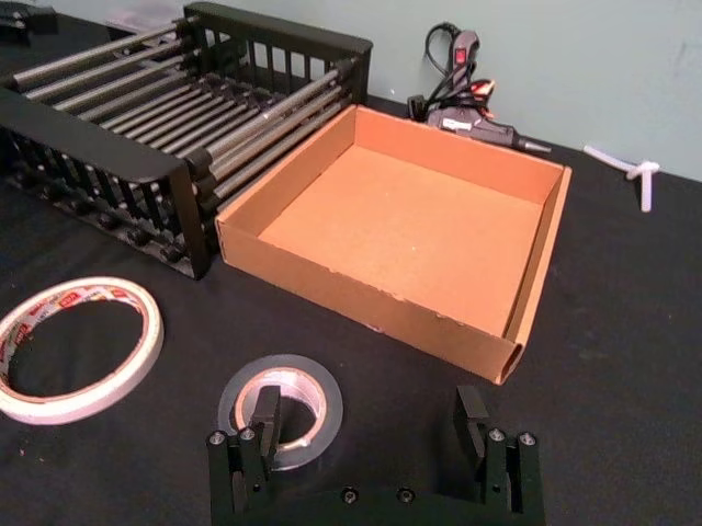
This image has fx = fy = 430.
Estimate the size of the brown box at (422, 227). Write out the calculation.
Real span ≈ 20.3 cm
Edges: (278, 164), (543, 280)
Span in pixels = √((543 - 278)² + (280 - 164)²) = 289 px
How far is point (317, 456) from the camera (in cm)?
19.5
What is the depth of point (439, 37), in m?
0.444
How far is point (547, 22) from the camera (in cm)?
39.1
